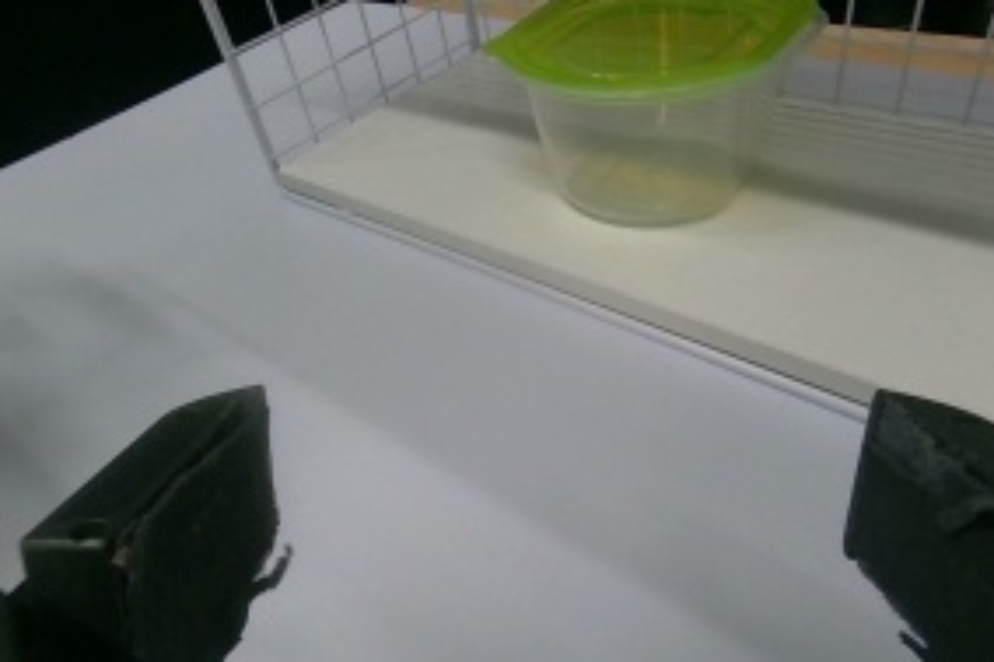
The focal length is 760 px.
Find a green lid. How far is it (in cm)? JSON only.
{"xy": [628, 40], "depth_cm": 26.9}
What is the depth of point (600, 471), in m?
0.23
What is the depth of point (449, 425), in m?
0.25
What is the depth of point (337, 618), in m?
0.20
